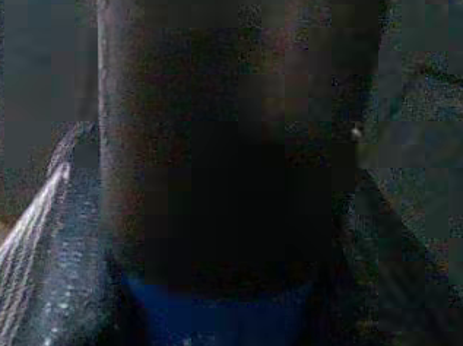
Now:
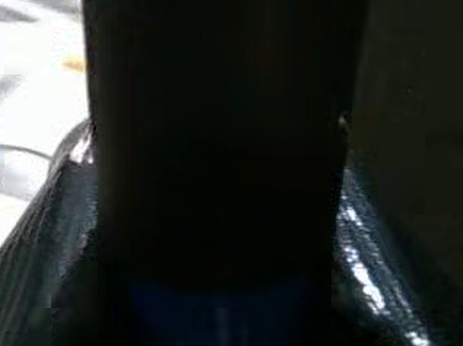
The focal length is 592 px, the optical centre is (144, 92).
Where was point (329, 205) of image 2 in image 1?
on the gripper
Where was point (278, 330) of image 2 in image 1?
on the gripper
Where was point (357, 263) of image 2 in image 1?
on the gripper
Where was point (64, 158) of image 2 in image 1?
on the gripper
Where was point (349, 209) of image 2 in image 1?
on the gripper
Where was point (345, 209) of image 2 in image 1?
on the gripper
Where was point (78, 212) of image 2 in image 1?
on the gripper
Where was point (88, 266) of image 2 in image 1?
on the gripper
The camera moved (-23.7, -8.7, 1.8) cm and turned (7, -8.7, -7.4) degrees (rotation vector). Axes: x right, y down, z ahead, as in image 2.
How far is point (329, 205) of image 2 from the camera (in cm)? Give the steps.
Same point in image 1: it moves with the camera, so can't triangulate
Depth: about 6.1 cm
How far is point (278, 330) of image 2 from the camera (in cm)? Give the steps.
Same point in image 1: it moves with the camera, so can't triangulate
Depth: about 6.1 cm
